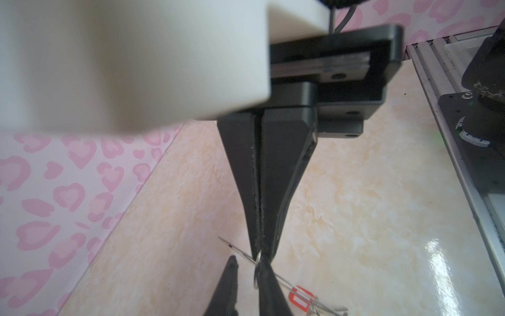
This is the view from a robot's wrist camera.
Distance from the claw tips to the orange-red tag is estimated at 0.226 metres.
